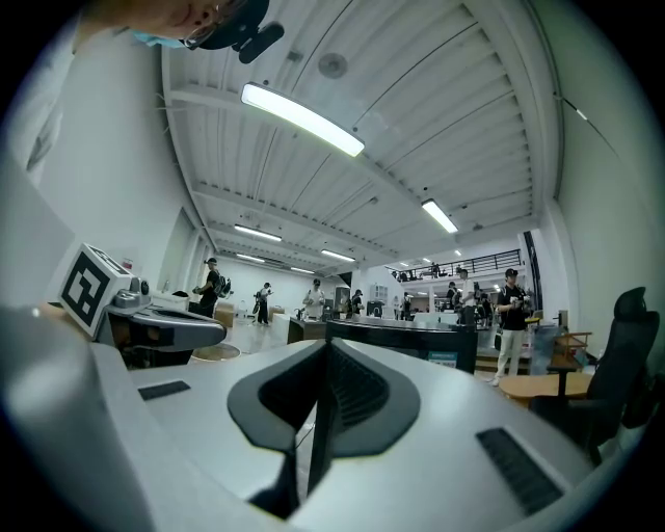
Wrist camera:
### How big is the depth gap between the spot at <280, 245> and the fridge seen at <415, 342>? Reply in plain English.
By about 4.14 meters.

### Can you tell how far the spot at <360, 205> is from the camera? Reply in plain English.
2.68 meters, roughly.

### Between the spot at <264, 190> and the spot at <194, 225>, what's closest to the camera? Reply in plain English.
I'd say the spot at <264, 190>.

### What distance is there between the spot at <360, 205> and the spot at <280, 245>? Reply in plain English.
Close to 2.74 meters.

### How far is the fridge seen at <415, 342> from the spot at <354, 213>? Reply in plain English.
roughly 2.85 meters

